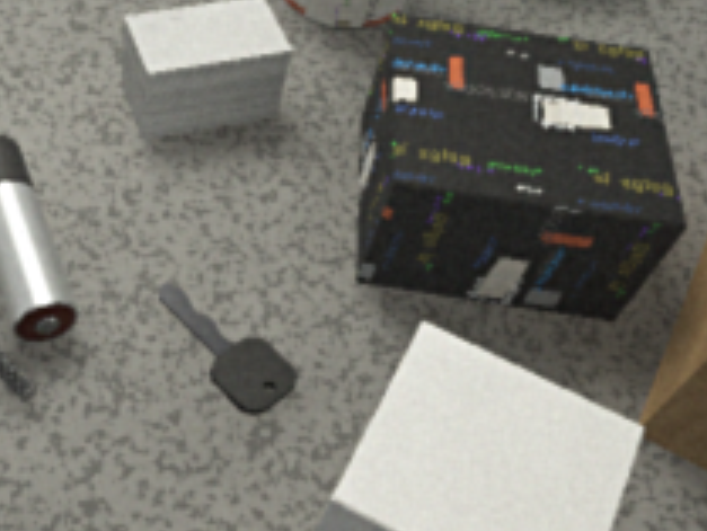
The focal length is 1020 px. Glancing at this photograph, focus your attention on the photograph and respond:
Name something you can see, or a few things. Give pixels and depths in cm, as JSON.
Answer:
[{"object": "key", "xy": [235, 360], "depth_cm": 30.9}, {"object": "block", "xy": [204, 65], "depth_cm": 34.3}, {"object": "cube", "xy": [471, 512], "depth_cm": 23.6}, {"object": "box", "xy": [515, 170], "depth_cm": 31.5}, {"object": "battery", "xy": [18, 241], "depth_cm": 29.5}]

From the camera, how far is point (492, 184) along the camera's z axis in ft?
1.02

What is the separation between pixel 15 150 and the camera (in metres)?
0.32

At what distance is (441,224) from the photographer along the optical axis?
12.47 inches

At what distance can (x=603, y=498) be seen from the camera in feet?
0.81

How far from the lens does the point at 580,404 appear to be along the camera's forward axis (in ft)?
0.86

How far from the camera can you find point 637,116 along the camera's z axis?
1.119 feet

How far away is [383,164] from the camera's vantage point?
324mm
